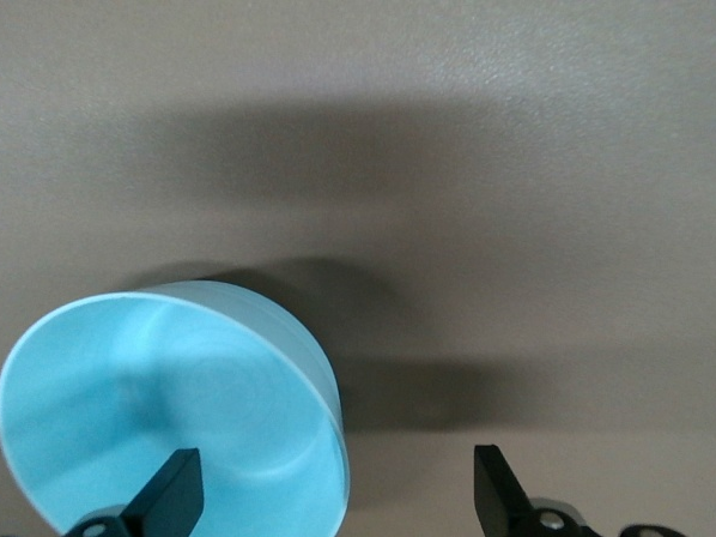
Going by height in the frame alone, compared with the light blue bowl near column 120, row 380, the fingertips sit lower.
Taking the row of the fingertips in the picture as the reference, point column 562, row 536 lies below it.
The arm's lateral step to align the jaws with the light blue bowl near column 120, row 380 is 9 centimeters left.
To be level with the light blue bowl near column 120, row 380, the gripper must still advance 3 centimeters.
